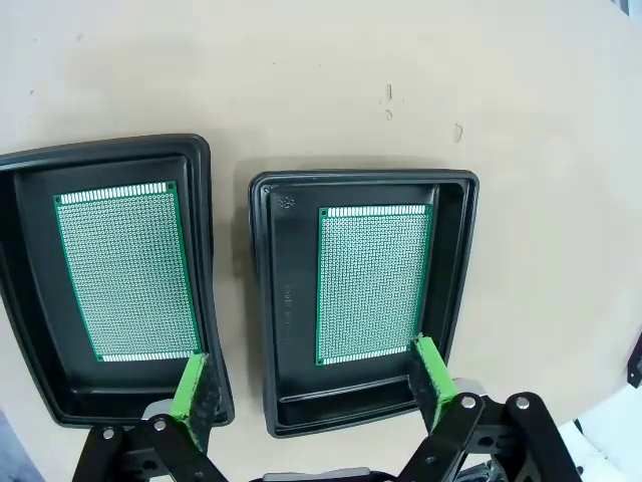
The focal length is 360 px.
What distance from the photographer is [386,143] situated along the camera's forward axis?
0.216 meters

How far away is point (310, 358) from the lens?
25.7cm

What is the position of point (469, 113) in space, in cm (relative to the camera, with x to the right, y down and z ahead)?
(10.2, -9.1, 22.4)

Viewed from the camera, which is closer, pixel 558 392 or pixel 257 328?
pixel 257 328

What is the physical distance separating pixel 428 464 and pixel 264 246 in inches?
5.47

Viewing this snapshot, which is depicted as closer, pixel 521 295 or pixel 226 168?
pixel 226 168

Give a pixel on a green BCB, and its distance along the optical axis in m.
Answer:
(124,270), 0.197 m

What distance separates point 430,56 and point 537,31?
112 mm

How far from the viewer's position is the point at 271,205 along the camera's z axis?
0.689 feet

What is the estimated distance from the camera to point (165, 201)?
191mm

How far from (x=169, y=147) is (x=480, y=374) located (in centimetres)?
33.2

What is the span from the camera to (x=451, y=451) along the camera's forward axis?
0.077 m

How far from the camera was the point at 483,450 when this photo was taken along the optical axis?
91mm

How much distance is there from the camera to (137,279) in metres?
0.202

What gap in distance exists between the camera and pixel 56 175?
0.547 feet

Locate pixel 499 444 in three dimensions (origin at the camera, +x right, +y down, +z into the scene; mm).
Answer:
(54, 60, 89)

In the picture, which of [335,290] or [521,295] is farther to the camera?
[521,295]

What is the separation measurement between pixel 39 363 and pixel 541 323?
43.8cm
